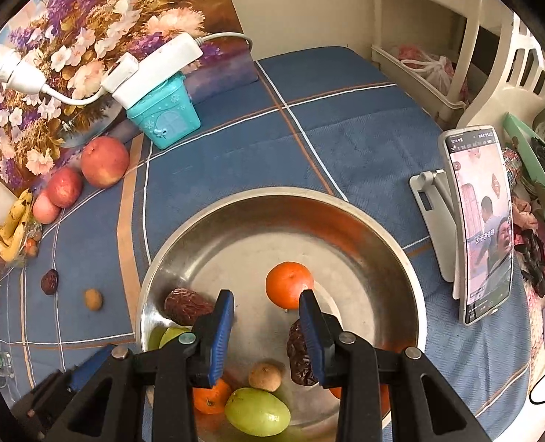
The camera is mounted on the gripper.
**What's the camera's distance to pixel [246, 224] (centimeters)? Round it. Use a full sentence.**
From where the picture was taken, pixel [246, 224] is about 20 centimeters away.

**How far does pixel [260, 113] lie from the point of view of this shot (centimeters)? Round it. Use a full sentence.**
Pixel [260, 113] is at a depth of 27 centimeters.

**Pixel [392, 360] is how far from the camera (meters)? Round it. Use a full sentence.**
The camera is separated from pixel [392, 360] by 0.06 meters.

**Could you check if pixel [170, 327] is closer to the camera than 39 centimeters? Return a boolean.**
true

